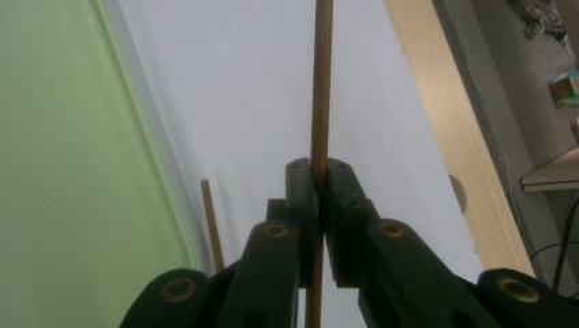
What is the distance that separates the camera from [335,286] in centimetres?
20.8

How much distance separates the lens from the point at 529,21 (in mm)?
1160

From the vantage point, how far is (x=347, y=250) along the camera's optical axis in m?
0.075

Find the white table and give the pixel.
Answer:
[273,88]

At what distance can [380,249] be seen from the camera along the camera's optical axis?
0.204 ft

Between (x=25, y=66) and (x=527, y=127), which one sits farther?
(x=527, y=127)

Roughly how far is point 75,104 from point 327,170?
0.155 meters

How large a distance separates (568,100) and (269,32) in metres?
1.417

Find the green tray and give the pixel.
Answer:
(68, 137)

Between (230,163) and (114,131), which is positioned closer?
(114,131)

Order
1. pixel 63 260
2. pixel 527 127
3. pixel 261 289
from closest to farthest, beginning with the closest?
pixel 261 289 → pixel 63 260 → pixel 527 127

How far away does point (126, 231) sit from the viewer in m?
0.165

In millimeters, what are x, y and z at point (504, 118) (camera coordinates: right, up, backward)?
(750, 158, -1024)

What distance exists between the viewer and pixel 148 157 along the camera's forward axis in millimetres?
175

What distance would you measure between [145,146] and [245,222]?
3.02 inches

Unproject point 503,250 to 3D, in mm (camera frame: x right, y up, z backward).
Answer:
(218, -88, -300)

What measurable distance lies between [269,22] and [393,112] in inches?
4.99

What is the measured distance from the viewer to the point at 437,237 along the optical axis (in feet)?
0.815

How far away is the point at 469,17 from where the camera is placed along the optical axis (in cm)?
102.9
